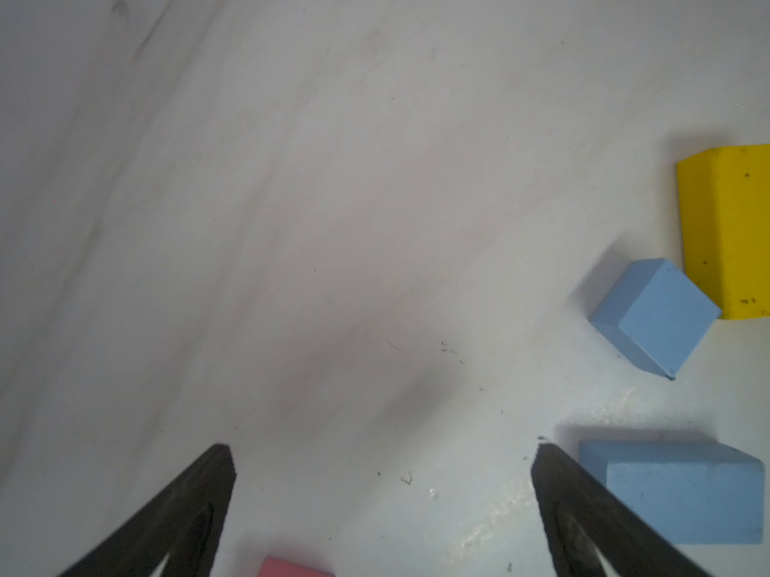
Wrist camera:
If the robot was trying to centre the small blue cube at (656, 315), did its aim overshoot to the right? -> no
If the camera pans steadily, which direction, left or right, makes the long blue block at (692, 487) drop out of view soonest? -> left
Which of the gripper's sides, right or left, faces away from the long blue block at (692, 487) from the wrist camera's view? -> left
